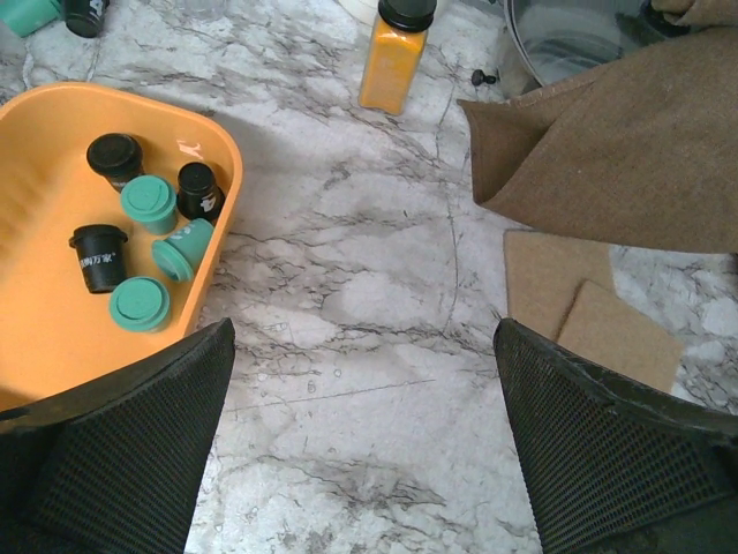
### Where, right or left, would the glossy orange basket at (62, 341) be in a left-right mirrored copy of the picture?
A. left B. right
B

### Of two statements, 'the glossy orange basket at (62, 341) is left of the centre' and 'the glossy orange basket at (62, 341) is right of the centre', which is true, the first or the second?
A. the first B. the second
A

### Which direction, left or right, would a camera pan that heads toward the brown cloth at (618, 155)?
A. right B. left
A

